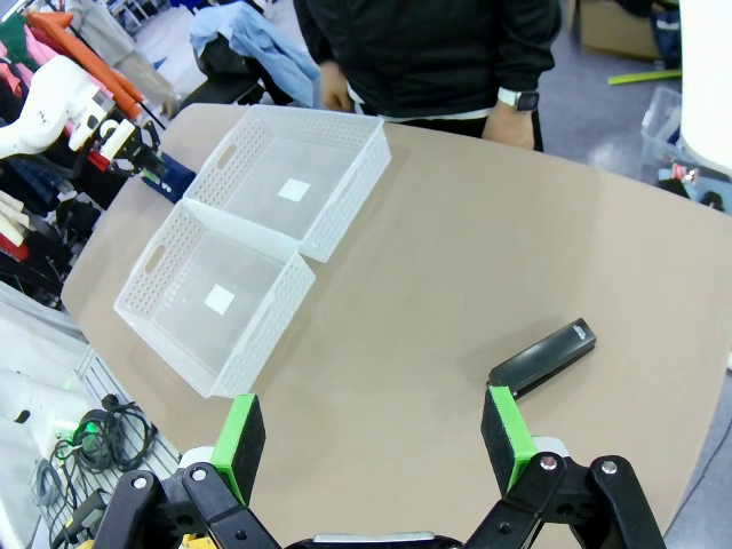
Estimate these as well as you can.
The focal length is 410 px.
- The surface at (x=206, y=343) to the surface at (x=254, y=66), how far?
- roughly 1843 mm
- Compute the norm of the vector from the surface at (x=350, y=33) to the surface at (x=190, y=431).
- roughly 644 mm
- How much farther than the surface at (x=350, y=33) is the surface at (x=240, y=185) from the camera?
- roughly 127 mm
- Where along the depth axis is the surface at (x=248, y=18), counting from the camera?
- roughly 1691 mm
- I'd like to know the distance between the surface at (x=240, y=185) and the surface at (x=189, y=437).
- roughly 429 mm
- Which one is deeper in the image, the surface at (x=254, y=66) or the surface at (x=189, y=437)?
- the surface at (x=254, y=66)
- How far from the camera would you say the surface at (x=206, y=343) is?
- roughly 579 mm
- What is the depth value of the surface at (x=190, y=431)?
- roughly 524 mm
